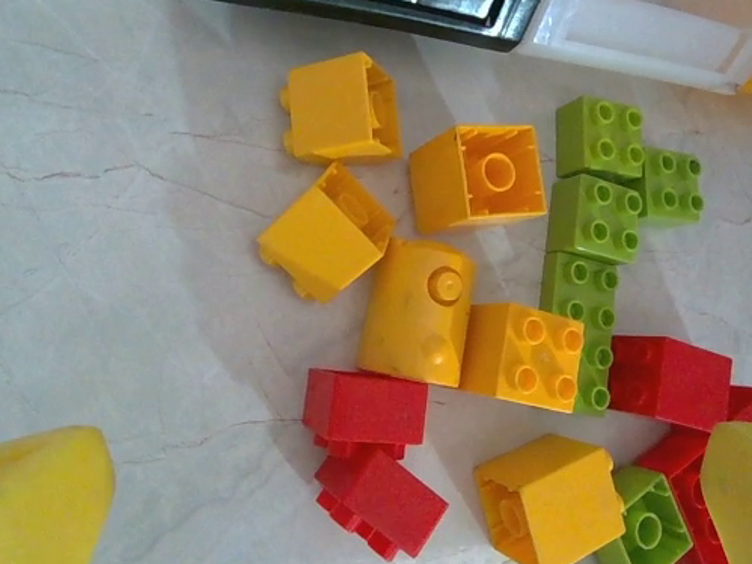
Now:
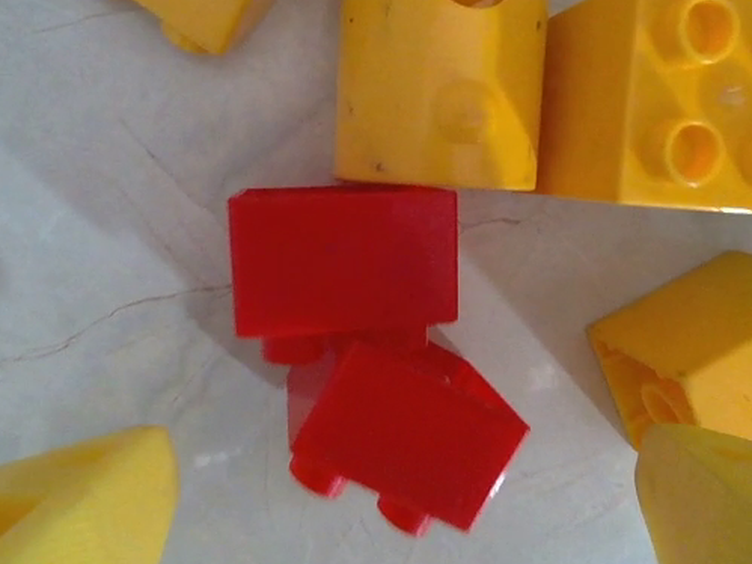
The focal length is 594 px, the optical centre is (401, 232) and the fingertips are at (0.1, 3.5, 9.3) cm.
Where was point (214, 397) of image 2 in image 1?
[272, 484]
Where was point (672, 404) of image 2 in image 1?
[515, 509]
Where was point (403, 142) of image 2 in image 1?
[407, 359]
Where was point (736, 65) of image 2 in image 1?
[545, 345]
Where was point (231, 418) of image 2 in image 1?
[279, 498]
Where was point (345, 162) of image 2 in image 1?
[377, 364]
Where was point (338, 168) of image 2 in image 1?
[370, 365]
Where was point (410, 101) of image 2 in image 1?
[412, 341]
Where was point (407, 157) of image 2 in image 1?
[408, 366]
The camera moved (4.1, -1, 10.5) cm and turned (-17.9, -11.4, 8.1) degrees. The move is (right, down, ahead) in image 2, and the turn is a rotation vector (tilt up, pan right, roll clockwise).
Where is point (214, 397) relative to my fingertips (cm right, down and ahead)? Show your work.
Same point in image 1: (272, 484)
Lens distortion: small
With the camera's turn undone = (272, 484) rotated by (17.9, 11.4, -8.1) degrees = (419, 288)
Shift in x = 419 - 214 = 205 px
Pixels from centre = 419 - 401 = 18 px
Depth = (focal length * move right - pixels from centre * move ahead) / shift = (594 * 4.1 - 18 * 10.5) / 205 = (2435.4 - 189) / 205 = 2246.4 / 205 = 11.0 cm
Right of the camera = (x - centre x) * depth / focal length = (214 - 401) * 11.0 / 594 = -3.5 cm
Down from the camera = (y - centre y) * depth / focal length = (397 - 232) * 11.0 / 594 = 3.1 cm
Offset = (right, down, depth) - fingertips = (-3.5, 3.1, 11.0) - (0.1, 3.5, 9.3) = (-3.6, -0.4, 1.7) cm
Is that point where the fingertips would close? no
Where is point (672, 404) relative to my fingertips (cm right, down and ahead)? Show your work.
Same point in image 1: (515, 509)
Lens distortion: small
With the camera's turn undone = (515, 509) rotated by (17.9, 11.4, -8.1) degrees = (654, 290)
Shift in y = 290 - 404 = -114 px
Pixels from centre = 290 - 232 = 58 px
Depth = (focal length * move down - pixels from centre * move ahead) / shift = (594 * (-1) - 58 * 10.5) / (-114) = (-594 - 609) / (-114) = -1203 / (-114) = 10.6 cm
Right of the camera = (x - centre x) * depth / focal length = (672 - 401) * 10.6 / 594 = 4.8 cm
Down from the camera = (y - centre y) * depth / focal length = (404 - 232) * 10.6 / 594 = 3.1 cm
Offset = (right, down, depth) - fingertips = (4.8, 3.1, 10.6) - (0.1, 3.5, 9.3) = (4.7, -0.4, 1.3) cm
Is that point where the fingertips would close? maybe
